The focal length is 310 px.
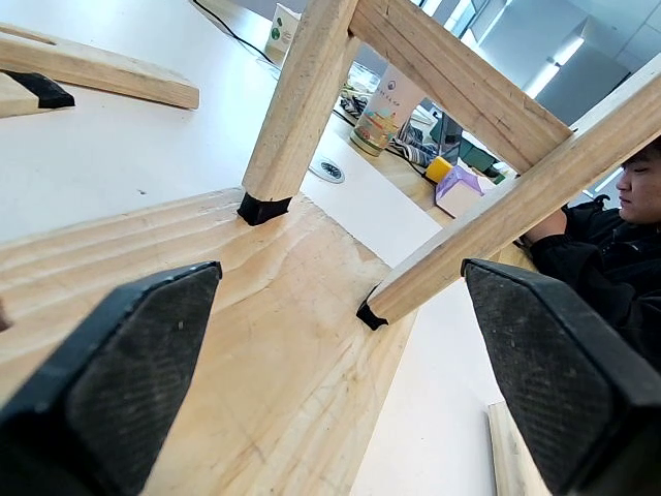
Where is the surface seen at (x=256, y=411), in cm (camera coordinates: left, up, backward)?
(3.3, -6.2, -12.8)

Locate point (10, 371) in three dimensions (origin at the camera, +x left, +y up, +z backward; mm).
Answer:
(100, -34, -94)

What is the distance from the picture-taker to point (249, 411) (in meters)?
0.126

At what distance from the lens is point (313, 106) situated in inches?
6.67

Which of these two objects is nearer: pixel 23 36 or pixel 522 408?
pixel 522 408

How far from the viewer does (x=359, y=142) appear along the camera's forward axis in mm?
567

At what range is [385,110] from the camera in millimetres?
521

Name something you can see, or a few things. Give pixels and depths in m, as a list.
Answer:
- legs [297, 107]: 0.164 m

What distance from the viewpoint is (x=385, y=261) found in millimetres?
277

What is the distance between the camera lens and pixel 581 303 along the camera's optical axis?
6.3 centimetres

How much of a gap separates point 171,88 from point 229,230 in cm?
16.8

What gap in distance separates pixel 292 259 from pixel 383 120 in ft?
1.366

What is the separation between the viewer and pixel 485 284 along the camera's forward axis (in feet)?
0.293

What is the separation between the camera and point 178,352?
0.077 metres

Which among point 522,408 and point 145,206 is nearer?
point 522,408

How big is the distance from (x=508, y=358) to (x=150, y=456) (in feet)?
0.276

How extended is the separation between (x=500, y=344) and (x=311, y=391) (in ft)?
0.308
